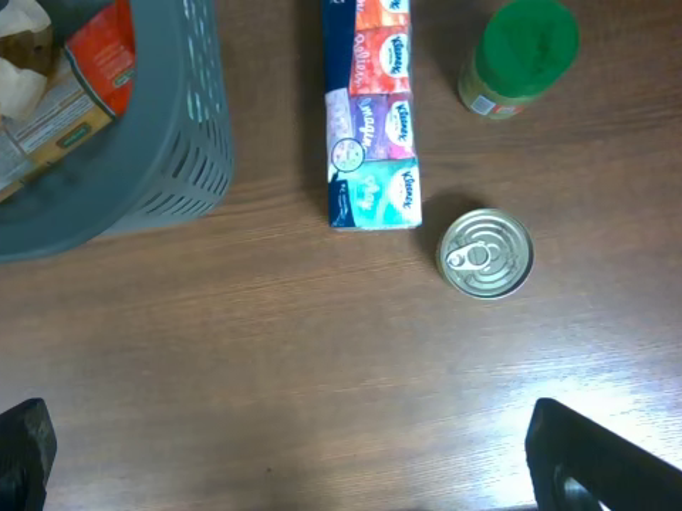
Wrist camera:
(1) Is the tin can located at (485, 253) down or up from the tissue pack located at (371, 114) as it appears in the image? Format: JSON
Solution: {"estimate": "down"}
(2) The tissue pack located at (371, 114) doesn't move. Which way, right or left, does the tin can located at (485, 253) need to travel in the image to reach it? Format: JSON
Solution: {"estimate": "left"}
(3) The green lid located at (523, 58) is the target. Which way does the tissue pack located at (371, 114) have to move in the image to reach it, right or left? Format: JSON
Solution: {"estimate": "right"}
